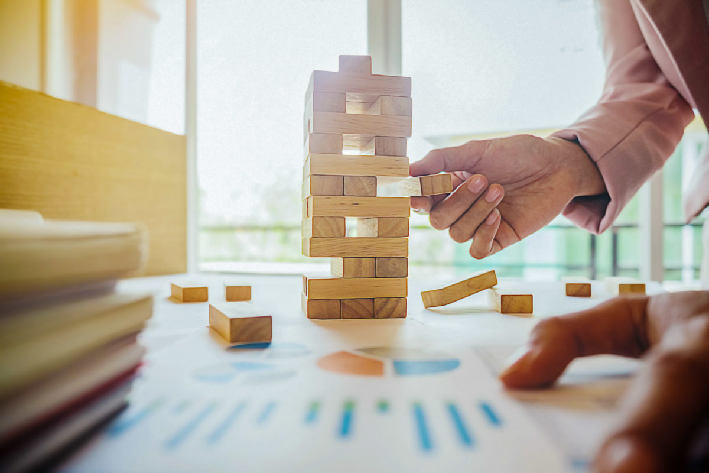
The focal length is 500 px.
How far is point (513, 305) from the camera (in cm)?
37.6
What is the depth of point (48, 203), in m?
0.538
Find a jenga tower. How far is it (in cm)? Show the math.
Location: (355, 190)
Endpoints: (355, 56), (355, 317)
Size in the image = 317 − 56 = 261 px
Real size ≈ 18.8 cm
Depth = focal length × real size ÷ size in the image = 500 × 18.8 ÷ 261 = 36.0 cm
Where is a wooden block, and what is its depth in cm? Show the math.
Location: (354, 246)
Endpoints: (302, 246), (407, 246)
Size in the image = 407 − 302 = 105 px
Real size ≈ 7.5 cm
Depth = focal length × real size ÷ size in the image = 500 × 7.5 ÷ 105 = 35.7 cm
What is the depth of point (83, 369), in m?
0.186
